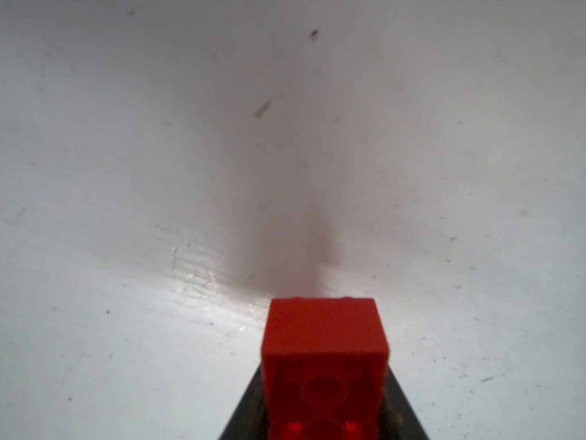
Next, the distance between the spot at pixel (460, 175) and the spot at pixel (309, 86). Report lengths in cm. Just about 8 centimeters.
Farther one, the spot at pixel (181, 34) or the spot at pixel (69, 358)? The spot at pixel (69, 358) is deeper.
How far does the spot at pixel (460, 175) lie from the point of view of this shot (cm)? Roughly 12 centimeters from the viewpoint.
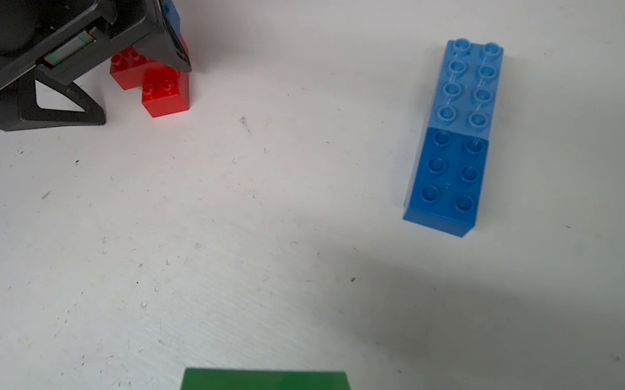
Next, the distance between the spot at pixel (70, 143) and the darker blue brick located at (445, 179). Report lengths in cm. Just about 25 centimeters.
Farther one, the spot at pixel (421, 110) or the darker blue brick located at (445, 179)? The spot at pixel (421, 110) is deeper.
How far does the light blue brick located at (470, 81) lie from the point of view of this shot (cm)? Roughly 20 centimeters from the viewpoint.
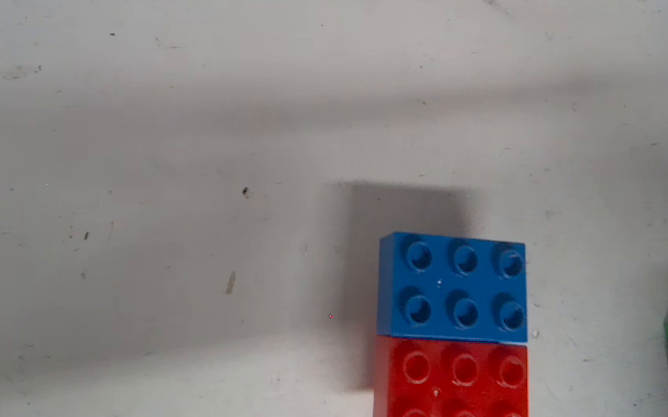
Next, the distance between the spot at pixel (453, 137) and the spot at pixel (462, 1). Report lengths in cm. Just about 6 centimeters.
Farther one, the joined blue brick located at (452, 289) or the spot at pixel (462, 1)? The spot at pixel (462, 1) is deeper.
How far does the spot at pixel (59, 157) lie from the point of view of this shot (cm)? Roughly 20 centimeters from the viewpoint.
